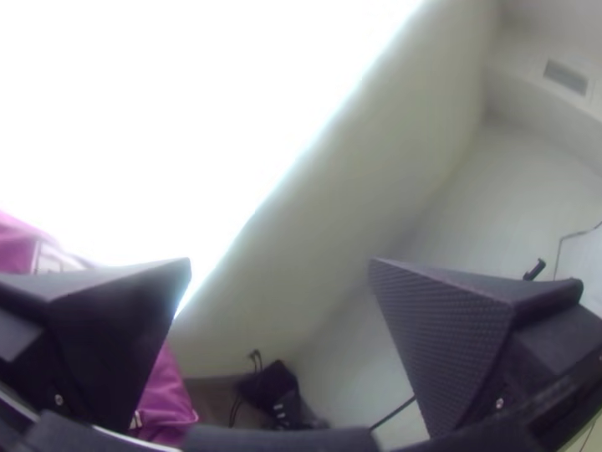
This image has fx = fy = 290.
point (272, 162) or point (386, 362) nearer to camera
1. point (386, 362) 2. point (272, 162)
2. point (272, 162)
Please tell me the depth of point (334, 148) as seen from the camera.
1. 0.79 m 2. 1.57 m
1. 0.79 m
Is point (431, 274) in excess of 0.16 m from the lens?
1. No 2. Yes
1. No
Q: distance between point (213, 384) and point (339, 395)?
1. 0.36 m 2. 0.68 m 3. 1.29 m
2. 0.68 m
